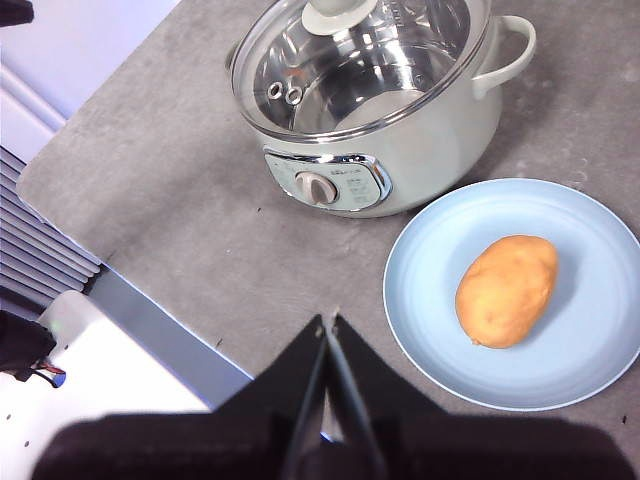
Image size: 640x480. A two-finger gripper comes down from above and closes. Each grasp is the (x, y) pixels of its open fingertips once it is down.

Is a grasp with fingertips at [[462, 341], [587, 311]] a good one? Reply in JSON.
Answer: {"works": false, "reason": "slips"}

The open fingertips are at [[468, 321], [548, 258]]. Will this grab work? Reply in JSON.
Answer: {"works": false, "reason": "too_narrow"}

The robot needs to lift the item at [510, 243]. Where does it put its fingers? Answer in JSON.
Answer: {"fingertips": [[462, 264], [554, 326]]}

